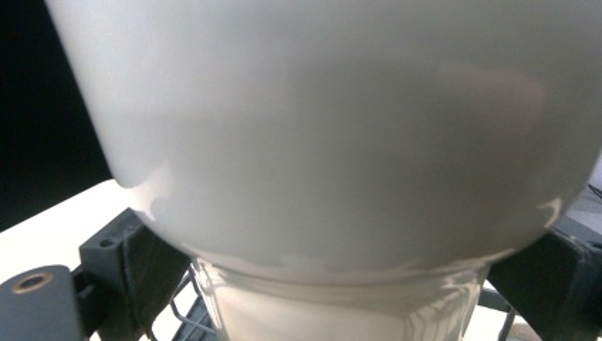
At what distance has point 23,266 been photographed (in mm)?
327

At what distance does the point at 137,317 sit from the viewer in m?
0.070

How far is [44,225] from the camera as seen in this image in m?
0.380

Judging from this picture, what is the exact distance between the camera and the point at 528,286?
0.236 feet

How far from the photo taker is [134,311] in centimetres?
7.0

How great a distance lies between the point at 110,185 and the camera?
460 mm

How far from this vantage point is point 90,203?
0.422m

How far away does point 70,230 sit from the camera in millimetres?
376

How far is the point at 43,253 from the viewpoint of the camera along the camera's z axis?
344 mm

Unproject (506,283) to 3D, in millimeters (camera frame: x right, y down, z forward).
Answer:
(52, 29, 77)
